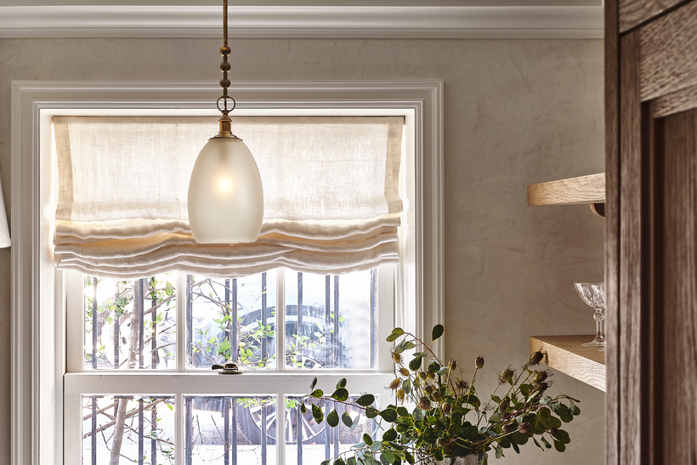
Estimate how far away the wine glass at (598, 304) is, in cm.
173.8
